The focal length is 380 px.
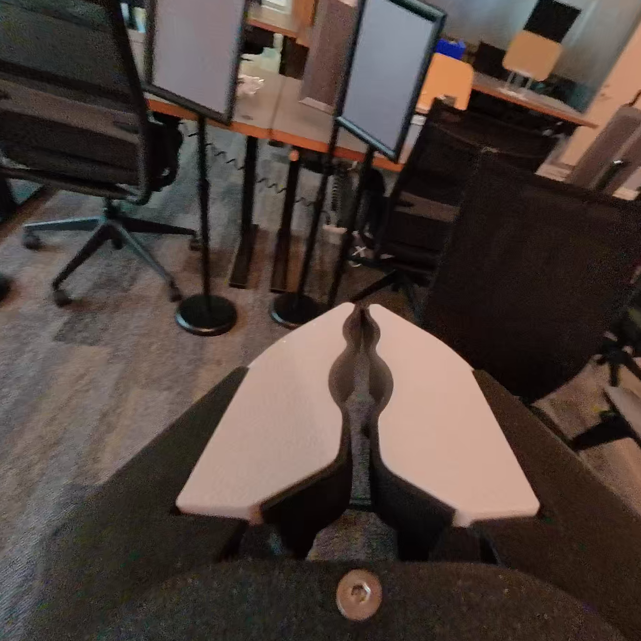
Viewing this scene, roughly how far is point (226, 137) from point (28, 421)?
242.6cm

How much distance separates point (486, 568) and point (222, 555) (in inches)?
1.52

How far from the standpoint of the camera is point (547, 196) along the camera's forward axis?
2.253ft

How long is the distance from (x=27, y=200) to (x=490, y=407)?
241.7cm

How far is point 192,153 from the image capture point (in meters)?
2.735

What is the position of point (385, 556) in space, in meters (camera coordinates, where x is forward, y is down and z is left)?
(1.077, 0.707, -0.202)

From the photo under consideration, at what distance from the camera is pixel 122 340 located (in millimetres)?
1509

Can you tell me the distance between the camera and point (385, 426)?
77 millimetres

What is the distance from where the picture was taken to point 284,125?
4.388ft

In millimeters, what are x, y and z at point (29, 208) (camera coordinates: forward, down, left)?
(1971, -512, 1330)

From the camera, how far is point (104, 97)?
1.218 metres

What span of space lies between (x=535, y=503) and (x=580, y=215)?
2.762ft

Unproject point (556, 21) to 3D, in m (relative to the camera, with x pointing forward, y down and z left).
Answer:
(2.396, -1.975, -1.584)

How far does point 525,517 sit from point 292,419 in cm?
4.7

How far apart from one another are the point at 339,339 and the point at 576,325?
0.916 meters

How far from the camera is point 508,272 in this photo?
754mm

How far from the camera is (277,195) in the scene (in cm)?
259.6

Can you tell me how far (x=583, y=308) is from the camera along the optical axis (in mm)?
785
